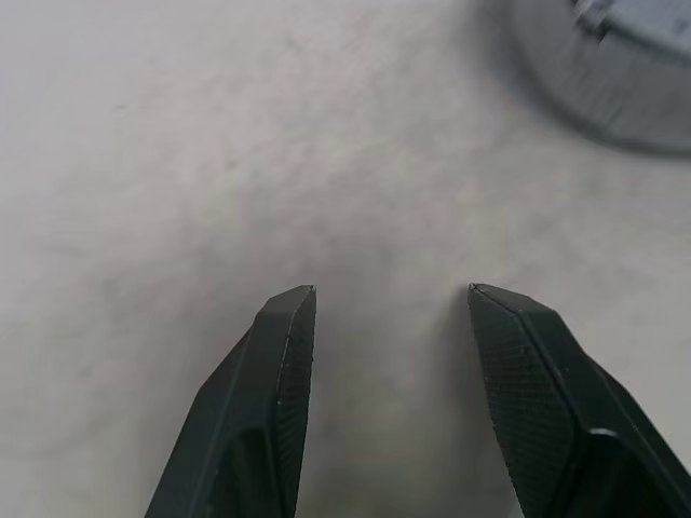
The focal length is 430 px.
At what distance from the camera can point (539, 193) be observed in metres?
0.111

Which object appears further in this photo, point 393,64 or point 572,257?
point 393,64

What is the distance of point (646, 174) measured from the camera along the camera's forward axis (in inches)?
4.31

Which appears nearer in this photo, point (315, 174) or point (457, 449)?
point (457, 449)

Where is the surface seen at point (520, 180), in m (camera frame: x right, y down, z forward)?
(0.047, -0.022, 0.113)

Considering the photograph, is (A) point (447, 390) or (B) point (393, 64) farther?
(B) point (393, 64)

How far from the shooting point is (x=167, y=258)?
113mm

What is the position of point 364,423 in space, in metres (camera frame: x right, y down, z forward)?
(0.004, 0.035, 0.091)

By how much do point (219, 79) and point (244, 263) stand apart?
0.066 m

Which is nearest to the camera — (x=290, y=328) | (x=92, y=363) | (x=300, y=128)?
(x=290, y=328)

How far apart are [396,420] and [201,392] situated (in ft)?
0.142

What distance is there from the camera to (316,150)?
12.2cm

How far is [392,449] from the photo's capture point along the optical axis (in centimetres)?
8.8

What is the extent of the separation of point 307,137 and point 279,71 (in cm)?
2.9

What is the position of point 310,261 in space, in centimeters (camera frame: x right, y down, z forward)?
(-0.9, 0.0, 11.0)

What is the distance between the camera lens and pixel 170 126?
13.0 cm

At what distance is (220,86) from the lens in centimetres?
13.5

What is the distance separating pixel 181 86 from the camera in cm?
13.6

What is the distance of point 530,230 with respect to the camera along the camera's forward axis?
0.354ft

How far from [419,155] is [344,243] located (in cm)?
3.3

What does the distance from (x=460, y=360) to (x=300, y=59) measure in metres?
0.104

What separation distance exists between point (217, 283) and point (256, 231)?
0.056 feet

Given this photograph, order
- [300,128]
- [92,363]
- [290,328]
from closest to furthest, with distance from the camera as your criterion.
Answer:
[290,328]
[92,363]
[300,128]
